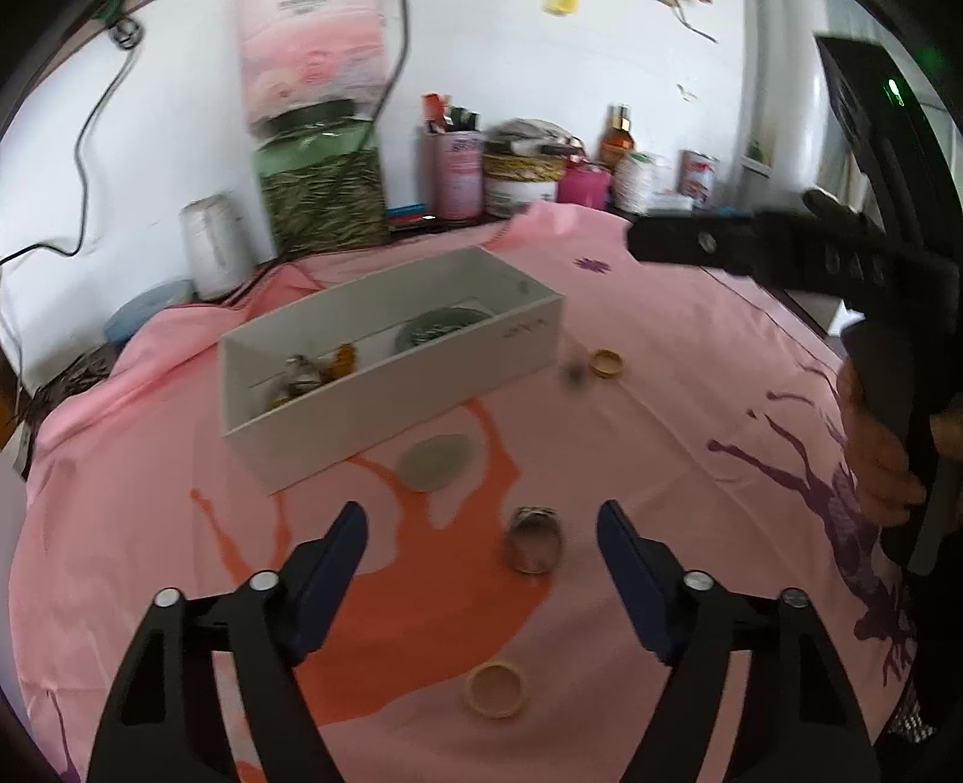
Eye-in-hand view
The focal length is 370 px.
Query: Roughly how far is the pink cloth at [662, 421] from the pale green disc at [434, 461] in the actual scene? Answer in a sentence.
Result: The estimated distance from the pale green disc to the pink cloth is 125 millimetres.
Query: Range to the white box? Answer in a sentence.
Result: The depth at the white box is 177 millimetres.
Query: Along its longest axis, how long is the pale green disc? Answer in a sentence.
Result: Taking its longest dimension, the pale green disc measures about 39 millimetres.
